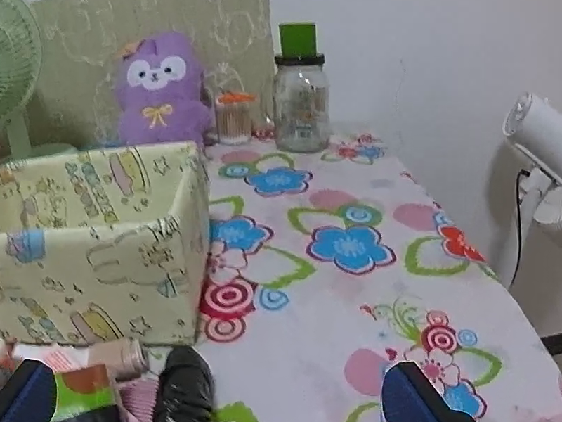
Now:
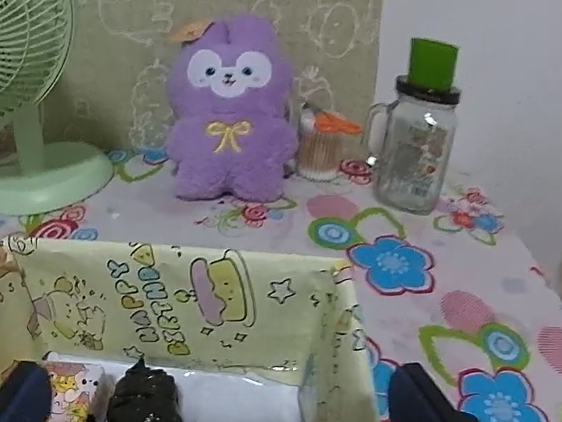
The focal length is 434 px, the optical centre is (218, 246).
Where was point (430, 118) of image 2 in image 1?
[305, 79]
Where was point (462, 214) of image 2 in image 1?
[348, 149]
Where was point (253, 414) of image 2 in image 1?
hidden
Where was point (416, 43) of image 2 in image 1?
[282, 27]
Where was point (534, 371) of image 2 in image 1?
[385, 226]
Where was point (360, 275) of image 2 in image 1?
[250, 189]
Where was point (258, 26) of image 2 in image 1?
[177, 38]
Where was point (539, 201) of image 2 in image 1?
[443, 143]
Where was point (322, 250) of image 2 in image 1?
[225, 179]
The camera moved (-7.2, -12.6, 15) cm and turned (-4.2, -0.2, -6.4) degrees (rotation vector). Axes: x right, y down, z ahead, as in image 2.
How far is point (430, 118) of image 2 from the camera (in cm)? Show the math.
Same point in image 1: (305, 79)
Lens distortion: too large to triangulate
Depth by eye ≈ 38.8 cm
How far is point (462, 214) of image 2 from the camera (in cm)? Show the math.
Same point in image 1: (348, 149)
Lens distortion: too large to triangulate
Depth by eye ≈ 44.6 cm
